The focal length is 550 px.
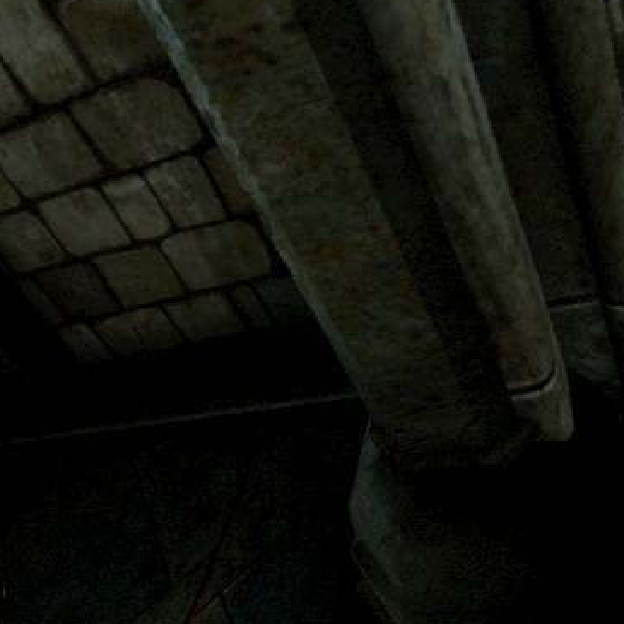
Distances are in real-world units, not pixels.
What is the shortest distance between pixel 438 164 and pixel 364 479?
56 centimetres

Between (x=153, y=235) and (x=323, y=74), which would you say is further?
(x=153, y=235)

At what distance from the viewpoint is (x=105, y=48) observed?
7.31 feet

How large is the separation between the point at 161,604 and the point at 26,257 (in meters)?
1.92

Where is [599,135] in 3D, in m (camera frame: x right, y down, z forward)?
(0.34, -0.21, 0.60)

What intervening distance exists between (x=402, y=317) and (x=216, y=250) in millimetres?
2244

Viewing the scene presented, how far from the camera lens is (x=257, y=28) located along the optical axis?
0.47 m

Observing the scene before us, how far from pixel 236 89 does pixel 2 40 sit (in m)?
2.39

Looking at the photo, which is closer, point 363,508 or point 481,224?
point 481,224

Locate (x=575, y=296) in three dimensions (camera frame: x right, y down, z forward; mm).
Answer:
(398, -25, 795)

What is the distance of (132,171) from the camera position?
261cm

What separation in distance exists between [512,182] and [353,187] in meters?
0.28

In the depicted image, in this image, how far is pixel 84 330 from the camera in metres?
3.48

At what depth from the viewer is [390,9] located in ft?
1.51

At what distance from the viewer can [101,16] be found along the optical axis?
7.01 feet

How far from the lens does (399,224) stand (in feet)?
1.88

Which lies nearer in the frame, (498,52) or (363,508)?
(498,52)

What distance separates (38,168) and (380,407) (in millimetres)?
2571

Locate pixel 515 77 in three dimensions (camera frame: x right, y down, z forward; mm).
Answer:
(247, -285, 607)

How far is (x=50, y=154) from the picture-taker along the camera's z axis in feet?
8.75

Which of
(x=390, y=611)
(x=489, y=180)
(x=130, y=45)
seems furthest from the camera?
(x=130, y=45)

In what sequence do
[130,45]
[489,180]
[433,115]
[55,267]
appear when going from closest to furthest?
[433,115] < [489,180] < [130,45] < [55,267]

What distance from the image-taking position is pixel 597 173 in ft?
2.06
